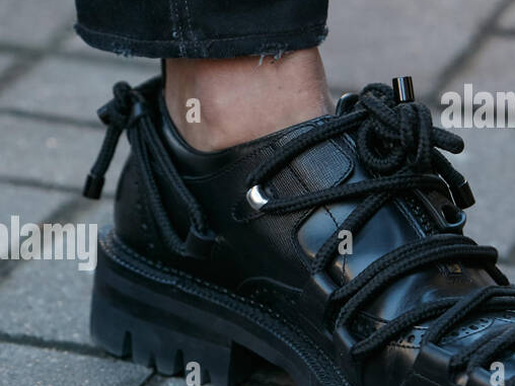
Please report the distance between the lens and the rolled jean cuff seen at (209, 46).
A: 32 centimeters
B: 65 centimeters
C: 133 centimeters
C: 133 centimeters
Between the point at (477, 116) and the point at (297, 175), which is at greater depth?
A: the point at (477, 116)
B: the point at (297, 175)
A: the point at (477, 116)
What is the distance between the camera and the black leather shoe seen at (350, 292)?
A: 41 centimeters
B: 73 centimeters
C: 129 centimeters
C: 129 centimeters
how far the black leather shoe seen at (350, 292) from the rolled jean cuff seen at (209, 46)
A: 15 centimeters
B: 7 centimeters
A: 15 centimeters
Measure the point at (477, 116) to the point at (155, 124), straight line.
A: 30 centimeters
B: 21 centimeters
C: 15 centimeters
D: 43 centimeters
D: 43 centimeters
